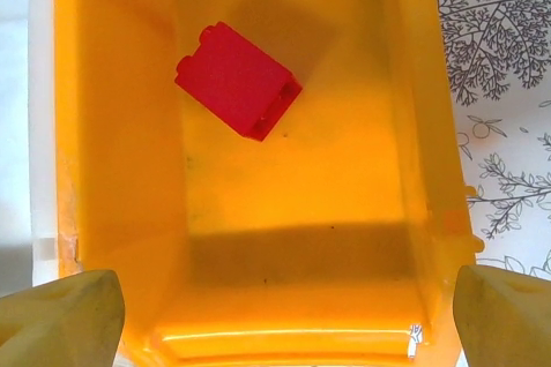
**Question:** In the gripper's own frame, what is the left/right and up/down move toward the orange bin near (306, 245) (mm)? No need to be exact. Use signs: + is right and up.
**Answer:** [+10, -63]

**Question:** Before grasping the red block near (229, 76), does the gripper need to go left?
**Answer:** Yes

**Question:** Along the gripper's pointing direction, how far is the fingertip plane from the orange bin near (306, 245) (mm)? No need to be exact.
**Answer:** 86

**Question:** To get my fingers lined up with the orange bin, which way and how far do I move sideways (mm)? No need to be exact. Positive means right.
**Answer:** +10

